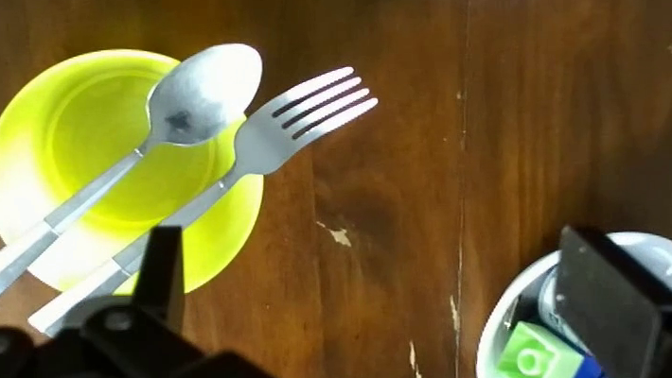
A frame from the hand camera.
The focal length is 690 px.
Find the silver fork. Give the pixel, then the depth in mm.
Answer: column 264, row 146, 299 mm
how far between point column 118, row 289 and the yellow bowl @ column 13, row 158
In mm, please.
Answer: Approx. 77 mm.
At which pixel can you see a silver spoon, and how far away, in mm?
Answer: column 207, row 90, 269 mm
